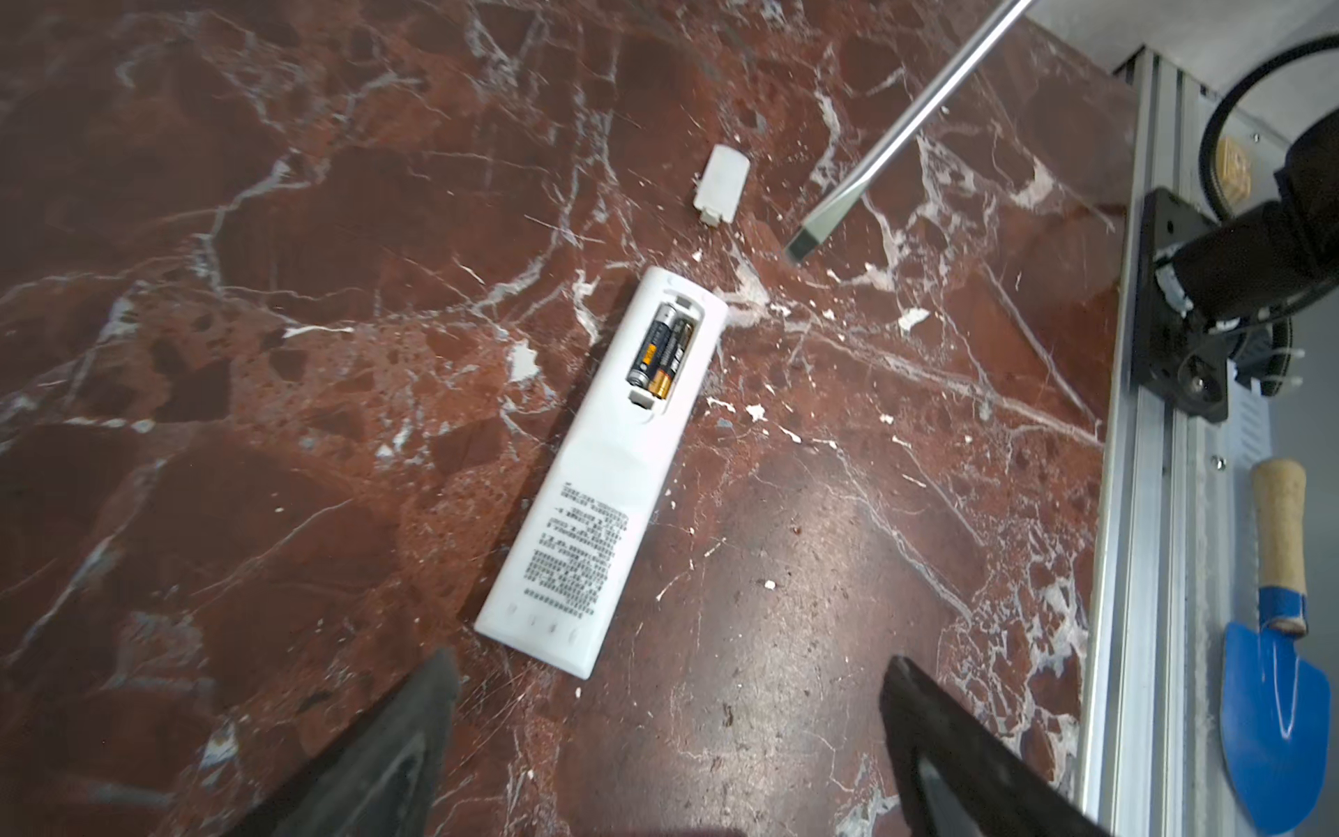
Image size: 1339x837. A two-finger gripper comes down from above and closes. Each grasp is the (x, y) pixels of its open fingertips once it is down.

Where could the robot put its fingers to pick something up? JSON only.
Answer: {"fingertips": [[672, 176], [766, 206]]}

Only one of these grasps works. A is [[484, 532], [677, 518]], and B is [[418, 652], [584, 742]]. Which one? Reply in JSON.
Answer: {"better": "A", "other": "misses"}

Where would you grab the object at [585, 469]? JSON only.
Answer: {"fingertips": [[551, 418], [684, 484]]}

